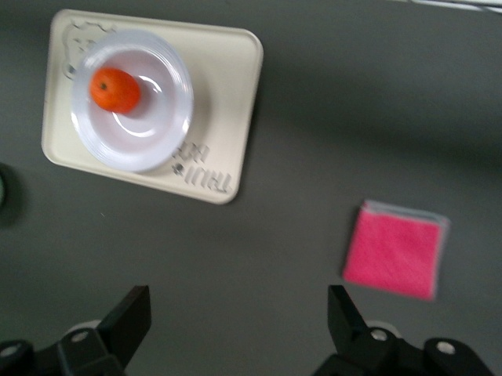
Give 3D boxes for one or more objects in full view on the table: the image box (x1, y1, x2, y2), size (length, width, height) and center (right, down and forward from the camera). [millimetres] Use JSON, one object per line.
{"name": "pink cloth", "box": [343, 201, 449, 300], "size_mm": [123, 121, 18], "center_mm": [208, 88, 434]}

